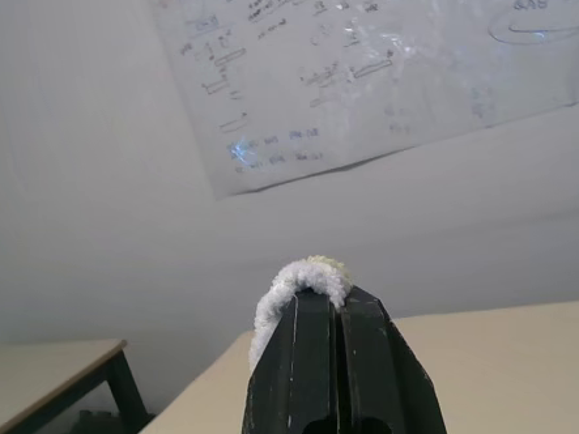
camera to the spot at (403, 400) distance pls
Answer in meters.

0.082 meters

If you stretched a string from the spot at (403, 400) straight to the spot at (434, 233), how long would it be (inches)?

47.2 inches

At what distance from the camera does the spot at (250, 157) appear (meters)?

1.379 meters

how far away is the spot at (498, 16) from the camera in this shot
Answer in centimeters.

106.8 centimeters

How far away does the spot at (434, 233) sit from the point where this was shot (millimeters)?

1237 millimeters

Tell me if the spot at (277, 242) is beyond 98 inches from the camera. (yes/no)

no

